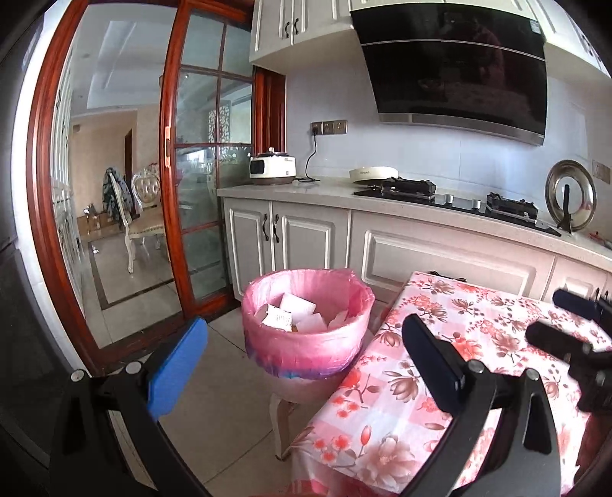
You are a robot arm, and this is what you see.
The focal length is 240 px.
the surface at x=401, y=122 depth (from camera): 101 cm
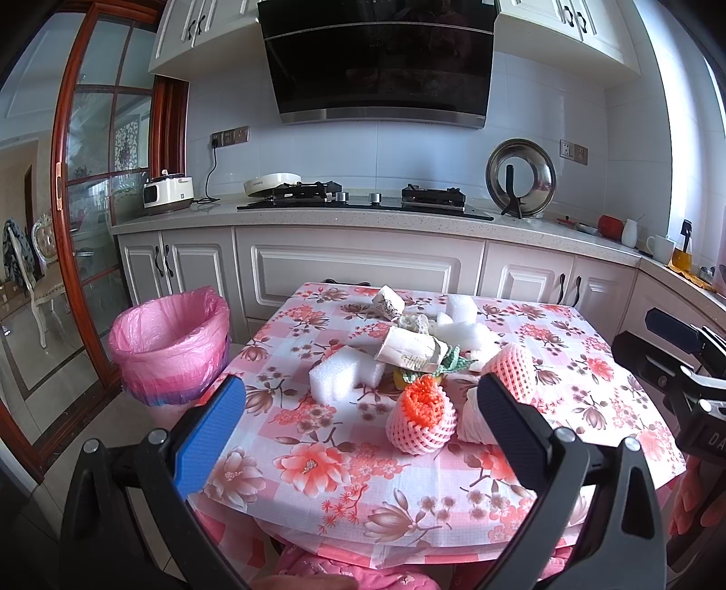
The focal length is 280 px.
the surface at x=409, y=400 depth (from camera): 29 cm
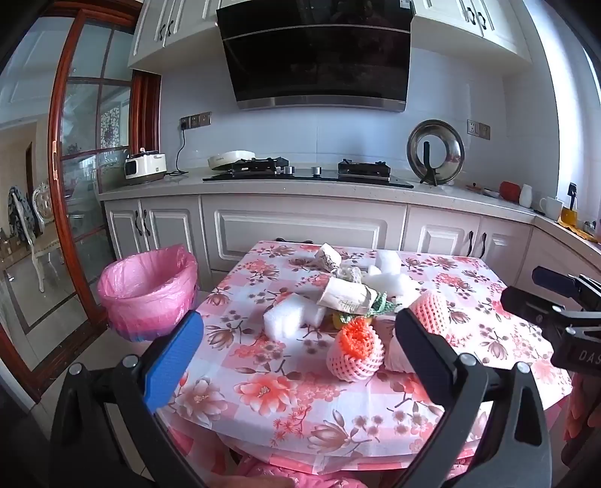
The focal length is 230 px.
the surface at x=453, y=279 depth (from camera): 54 cm
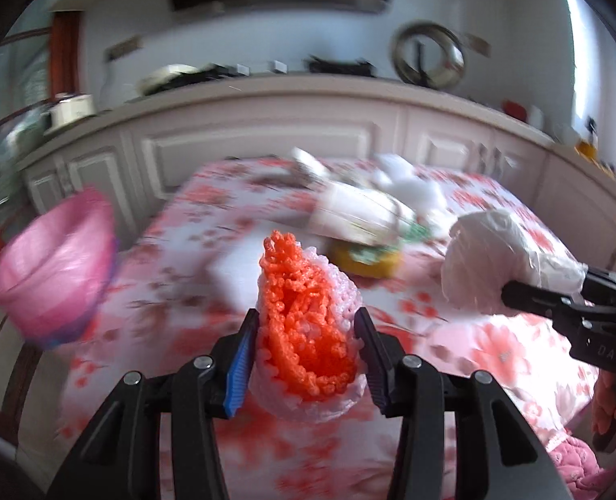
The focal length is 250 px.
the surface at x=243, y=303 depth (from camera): 21 cm
